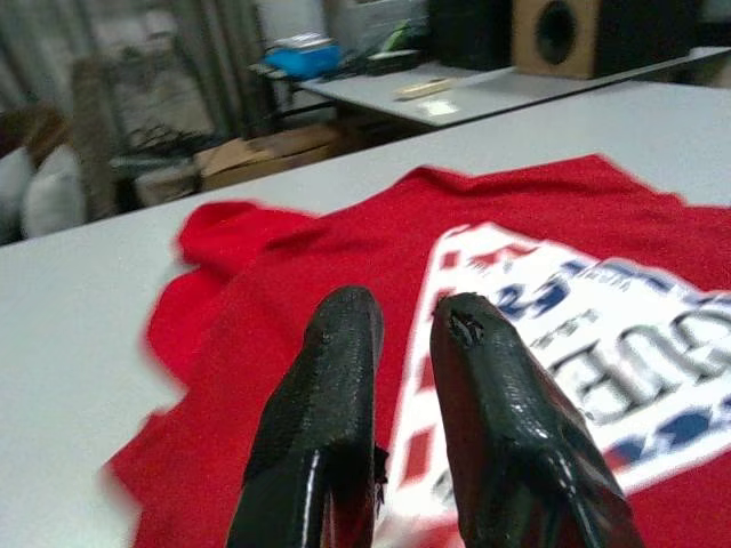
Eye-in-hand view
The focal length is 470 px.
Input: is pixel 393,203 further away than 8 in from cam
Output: yes
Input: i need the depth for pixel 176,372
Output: 30.5 cm
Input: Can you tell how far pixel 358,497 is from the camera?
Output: 6.1 cm
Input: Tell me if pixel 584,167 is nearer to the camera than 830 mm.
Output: yes
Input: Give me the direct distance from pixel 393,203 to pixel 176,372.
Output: 24.2 cm
